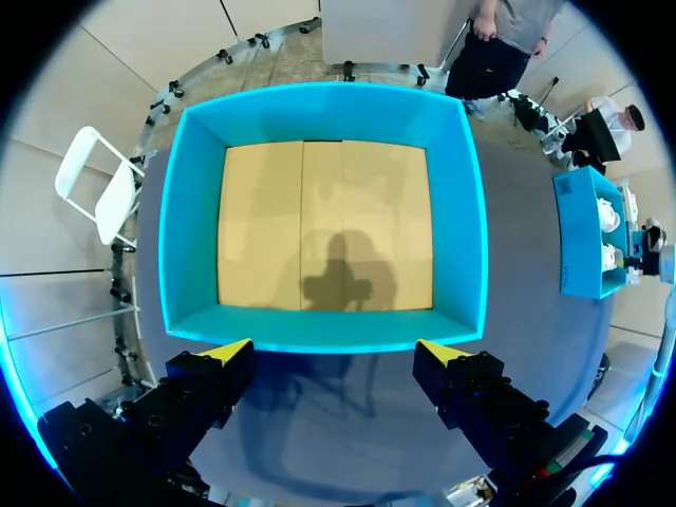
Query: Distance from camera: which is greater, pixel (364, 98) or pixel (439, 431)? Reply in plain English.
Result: Pixel (439, 431) is deeper.
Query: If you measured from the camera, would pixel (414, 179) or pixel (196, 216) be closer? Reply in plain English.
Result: Going with pixel (196, 216).
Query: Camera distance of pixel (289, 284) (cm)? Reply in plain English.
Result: Its depth is about 33.8 centimeters.
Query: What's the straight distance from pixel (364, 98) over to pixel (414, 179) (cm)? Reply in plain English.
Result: It's about 16.1 centimeters.
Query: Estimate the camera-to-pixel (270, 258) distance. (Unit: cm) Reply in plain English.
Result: Looks like 33.8 centimeters.
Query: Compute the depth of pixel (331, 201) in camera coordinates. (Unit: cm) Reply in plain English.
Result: Close to 33.8 centimeters.
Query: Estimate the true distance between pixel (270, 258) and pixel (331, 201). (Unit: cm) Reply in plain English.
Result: Roughly 12.9 centimeters.
